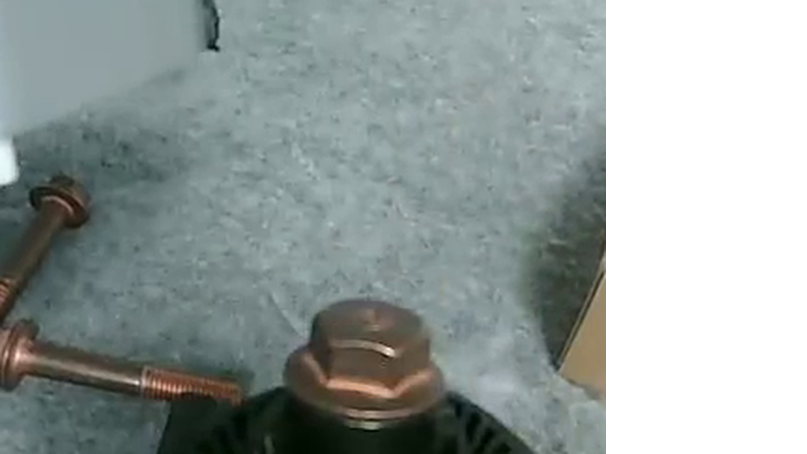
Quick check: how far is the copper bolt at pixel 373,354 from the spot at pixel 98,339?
Around 178 mm, point to point.
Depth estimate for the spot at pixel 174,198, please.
Its depth is about 321 mm.
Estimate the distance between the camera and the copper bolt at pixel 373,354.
Somewhere near 112 mm.
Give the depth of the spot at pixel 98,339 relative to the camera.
273 mm.
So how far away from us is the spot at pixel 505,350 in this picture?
Close to 278 mm.
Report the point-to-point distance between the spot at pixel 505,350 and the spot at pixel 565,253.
Straight line: 60 mm.
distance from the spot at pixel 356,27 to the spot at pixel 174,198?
They're about 158 mm apart.
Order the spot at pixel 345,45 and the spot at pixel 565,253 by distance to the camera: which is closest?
Pretty sure it's the spot at pixel 565,253.
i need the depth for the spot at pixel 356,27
I'd estimate 427 mm.
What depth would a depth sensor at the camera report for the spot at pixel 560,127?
The spot at pixel 560,127 sits about 380 mm away.
